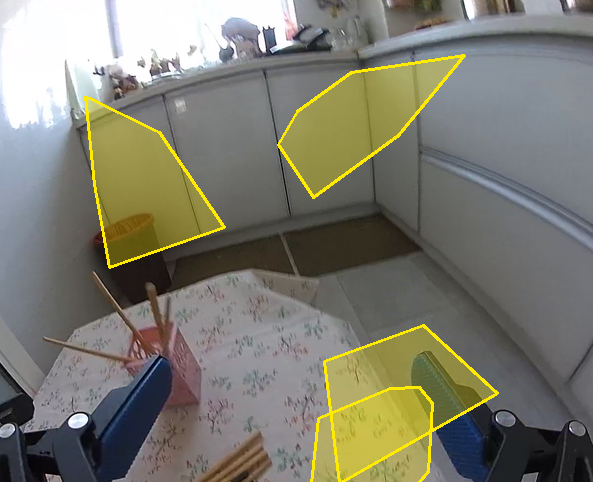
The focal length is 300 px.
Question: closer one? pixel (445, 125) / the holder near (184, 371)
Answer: The holder near (184, 371)

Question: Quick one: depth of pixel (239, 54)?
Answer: 1414mm

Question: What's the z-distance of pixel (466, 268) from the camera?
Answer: 779mm

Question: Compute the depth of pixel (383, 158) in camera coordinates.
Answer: 1163mm

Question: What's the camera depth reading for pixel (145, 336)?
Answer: 365mm

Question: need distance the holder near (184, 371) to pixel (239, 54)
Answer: 1638mm

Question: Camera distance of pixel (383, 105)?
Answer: 1034mm

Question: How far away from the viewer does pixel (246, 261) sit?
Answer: 1206mm

